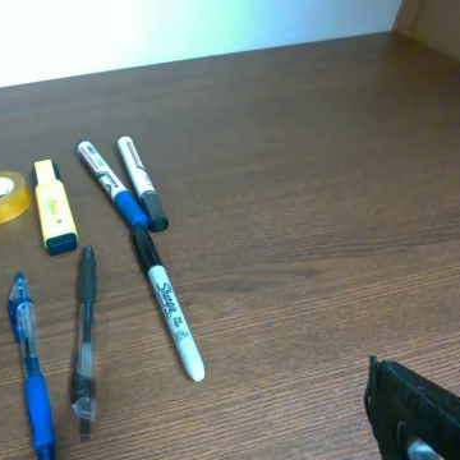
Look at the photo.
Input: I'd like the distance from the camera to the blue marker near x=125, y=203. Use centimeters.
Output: The depth is 34.4 cm.
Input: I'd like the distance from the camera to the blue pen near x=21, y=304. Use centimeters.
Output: The depth is 27.7 cm.
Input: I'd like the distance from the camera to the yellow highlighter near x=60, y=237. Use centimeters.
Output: The depth is 31.9 cm.
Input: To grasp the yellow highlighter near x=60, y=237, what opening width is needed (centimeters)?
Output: 2.5 cm, roughly.
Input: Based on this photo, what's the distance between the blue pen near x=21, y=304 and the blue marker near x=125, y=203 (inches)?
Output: About 4.6 in apart.
